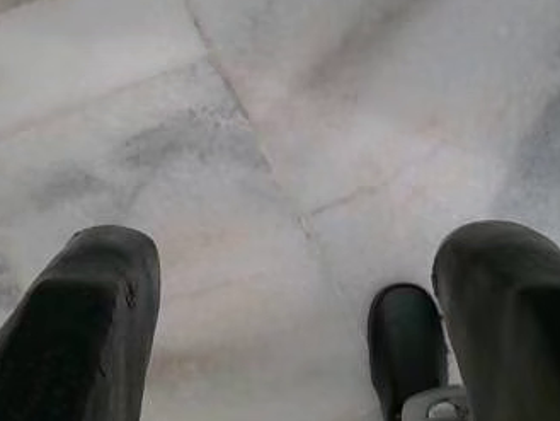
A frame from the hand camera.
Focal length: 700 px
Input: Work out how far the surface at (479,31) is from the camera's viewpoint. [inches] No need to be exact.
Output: 26
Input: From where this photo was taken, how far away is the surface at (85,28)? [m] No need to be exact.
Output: 0.69
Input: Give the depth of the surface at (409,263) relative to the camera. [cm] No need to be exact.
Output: 65
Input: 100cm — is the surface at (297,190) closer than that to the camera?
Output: yep
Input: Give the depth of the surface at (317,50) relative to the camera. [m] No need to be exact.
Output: 0.67
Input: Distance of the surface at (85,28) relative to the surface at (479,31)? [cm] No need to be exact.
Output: 38
